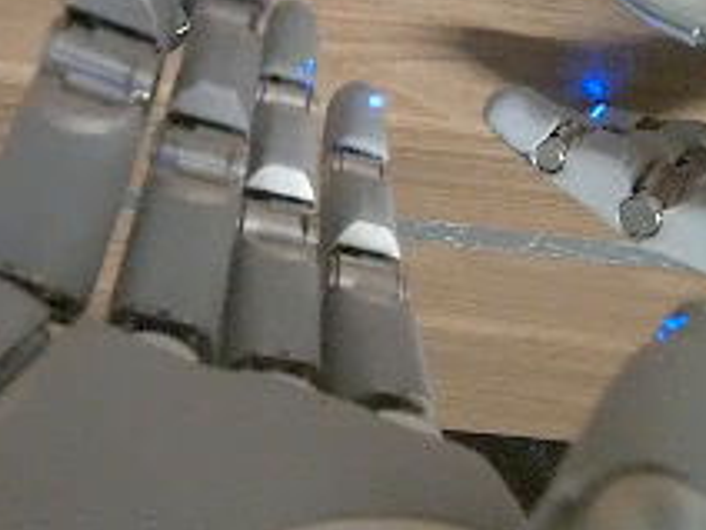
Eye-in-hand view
Prompt: How much farther into the scene does the surface at x=534, y=368 lie than the surface at x=511, y=208, in meters? Reply in plain English.
Response: Relative to the camera, the surface at x=534, y=368 is deeper than the surface at x=511, y=208 by 0.148 m.

Prompt: The surface at x=687, y=81 is it farther from camera than the surface at x=414, y=255? Answer yes or no.
Response: no

Prompt: how far away is the surface at x=461, y=138 from the camera in this shot
Answer in meters. Reply in plain English.
Response: The surface at x=461, y=138 is at a depth of 0.309 m.

Prompt: Depth to the surface at x=511, y=418, please. Answer in meters. Reply in plain English.
Response: The estimated depth of the surface at x=511, y=418 from the camera is 0.575 m.

Prompt: How far off is the surface at x=531, y=81 from whoever took this picture, in meters? Reply in plain English.
Response: From where the picture was taken, the surface at x=531, y=81 is about 0.282 m away.

Prompt: How far off is the surface at x=534, y=368 from the surface at x=461, y=138, in meters? Reply in plain English.
Response: A straight line from the surface at x=461, y=138 to the surface at x=534, y=368 would be 0.231 m long.

Prompt: Estimate how far the surface at x=511, y=418 lies from the surface at x=414, y=255 in the physical scene. Answer in meters. Reply in plain English.
Response: A string stretched from the surface at x=414, y=255 to the surface at x=511, y=418 would measure 0.236 m.

